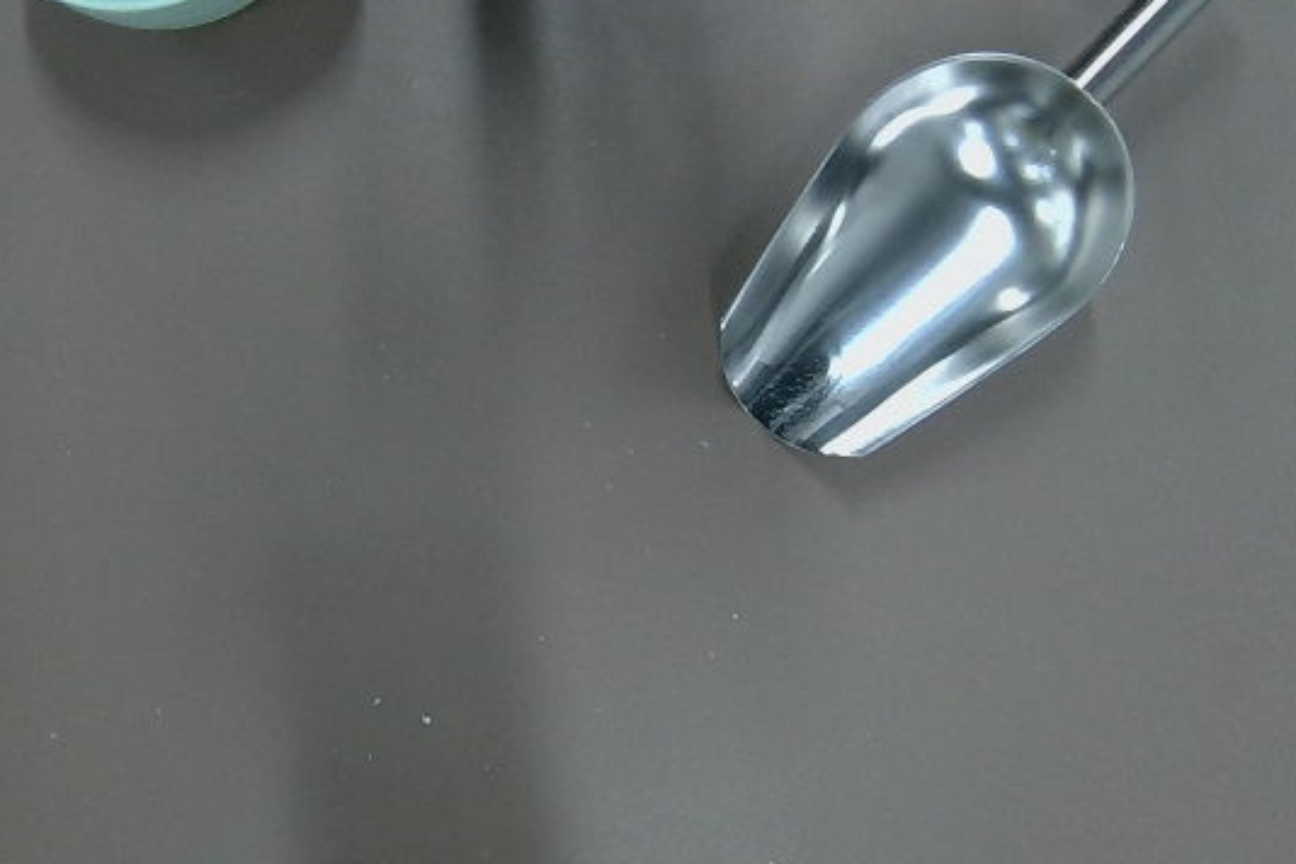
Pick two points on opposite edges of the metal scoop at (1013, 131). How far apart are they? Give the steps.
True size ≈ 8.6 cm
Opposite edges: (959, 57), (1111, 265)
Size in the image = √((1111 − 959)² + (265 − 57)²) = 258 px
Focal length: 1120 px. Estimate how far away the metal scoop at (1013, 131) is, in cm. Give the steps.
Depth = focal length × true size / size in the image = 1120 × 8.6 / 258 = 37.3 cm
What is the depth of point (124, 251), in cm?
43.3
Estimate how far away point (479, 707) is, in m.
0.407
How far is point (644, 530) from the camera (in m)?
0.408
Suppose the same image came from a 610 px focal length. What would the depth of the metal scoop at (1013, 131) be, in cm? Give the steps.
Depth = focal length × true size / size in the image = 610 × 8.6 / 258 = 20.3 cm
